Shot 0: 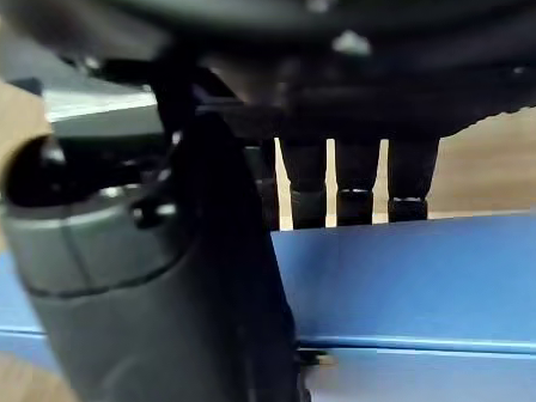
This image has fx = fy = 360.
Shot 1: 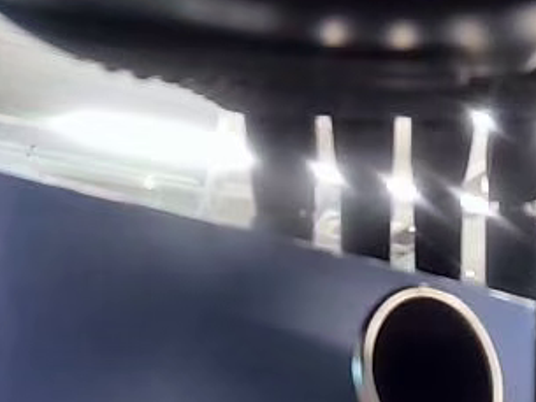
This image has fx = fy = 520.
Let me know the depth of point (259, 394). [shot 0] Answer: The depth is 66 millimeters.
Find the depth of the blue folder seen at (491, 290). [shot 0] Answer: Around 70 millimeters.
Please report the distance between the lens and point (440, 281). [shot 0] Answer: Roughly 75 millimeters from the viewpoint.
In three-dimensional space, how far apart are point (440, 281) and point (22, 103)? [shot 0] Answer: It comes to 382 millimeters.
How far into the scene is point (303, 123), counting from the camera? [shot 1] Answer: Maybe 87 millimeters.
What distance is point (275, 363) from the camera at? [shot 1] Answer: Close to 94 millimeters.
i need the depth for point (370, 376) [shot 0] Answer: Roughly 87 millimeters.
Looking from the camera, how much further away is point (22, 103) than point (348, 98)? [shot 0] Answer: It's 284 millimeters deeper.
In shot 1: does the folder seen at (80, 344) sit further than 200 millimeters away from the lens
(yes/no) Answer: no
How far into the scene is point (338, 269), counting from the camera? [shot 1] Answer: The camera is 100 millimeters from point (338, 269).
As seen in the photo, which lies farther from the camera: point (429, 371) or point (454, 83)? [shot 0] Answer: Point (429, 371).
